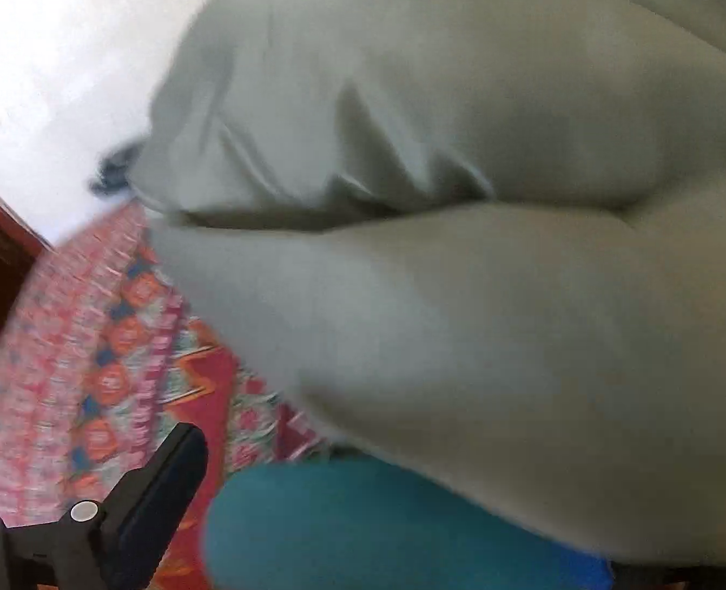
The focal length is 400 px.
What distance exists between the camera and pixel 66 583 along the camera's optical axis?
3.7cm

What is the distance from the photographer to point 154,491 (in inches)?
2.65

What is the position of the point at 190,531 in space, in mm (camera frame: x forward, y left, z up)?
(168, 89, -121)

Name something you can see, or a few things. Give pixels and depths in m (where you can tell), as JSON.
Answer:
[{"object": "teal oblong case", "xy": [378, 539], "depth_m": 0.112}, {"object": "white wall", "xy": [38, 52]}, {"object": "grey jacket", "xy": [497, 247]}, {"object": "patterned red bedspread", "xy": [108, 355], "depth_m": 0.252}]

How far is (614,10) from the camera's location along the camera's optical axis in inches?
3.40

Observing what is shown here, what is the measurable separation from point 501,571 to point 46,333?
40.6cm

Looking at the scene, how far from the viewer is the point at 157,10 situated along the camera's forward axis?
0.848 feet

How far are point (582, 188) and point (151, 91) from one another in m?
0.408

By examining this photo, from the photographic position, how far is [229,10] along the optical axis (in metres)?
0.173

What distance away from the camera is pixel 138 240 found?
31.5 centimetres

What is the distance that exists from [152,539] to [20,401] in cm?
34.5

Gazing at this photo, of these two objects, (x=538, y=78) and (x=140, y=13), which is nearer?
(x=538, y=78)

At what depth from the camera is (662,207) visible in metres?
0.091

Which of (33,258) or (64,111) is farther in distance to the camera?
(33,258)

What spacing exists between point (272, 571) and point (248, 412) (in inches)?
3.46

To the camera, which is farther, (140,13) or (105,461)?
(140,13)

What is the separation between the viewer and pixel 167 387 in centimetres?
22.0

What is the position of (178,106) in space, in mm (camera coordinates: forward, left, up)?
(186, 100, 103)
